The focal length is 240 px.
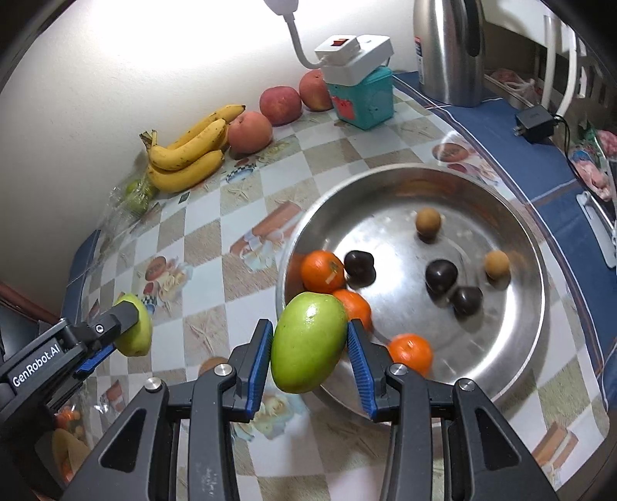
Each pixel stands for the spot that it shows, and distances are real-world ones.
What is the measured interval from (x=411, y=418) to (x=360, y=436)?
13.8 centimetres

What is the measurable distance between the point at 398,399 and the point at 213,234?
0.947ft

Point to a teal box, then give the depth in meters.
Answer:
[364, 96], 0.244 meters

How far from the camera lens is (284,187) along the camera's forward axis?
0.29 meters

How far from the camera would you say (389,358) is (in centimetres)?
8.4

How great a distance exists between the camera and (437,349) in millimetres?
162

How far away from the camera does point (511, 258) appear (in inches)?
6.25

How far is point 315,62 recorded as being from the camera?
0.620 ft

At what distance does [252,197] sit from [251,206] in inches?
0.57

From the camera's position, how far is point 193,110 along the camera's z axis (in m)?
0.37

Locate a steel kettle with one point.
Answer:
(449,50)

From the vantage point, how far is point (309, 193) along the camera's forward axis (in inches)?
10.60

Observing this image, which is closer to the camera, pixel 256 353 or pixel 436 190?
pixel 256 353

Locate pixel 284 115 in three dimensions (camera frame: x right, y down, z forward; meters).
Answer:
(-0.038, -0.256, 0.343)

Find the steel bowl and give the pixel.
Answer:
[531, 308]

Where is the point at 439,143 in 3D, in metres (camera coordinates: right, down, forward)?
(0.176, -0.163, 0.248)

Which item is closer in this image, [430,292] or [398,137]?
[430,292]

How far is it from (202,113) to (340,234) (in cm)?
40.3

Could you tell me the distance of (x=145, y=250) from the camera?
13.32 inches
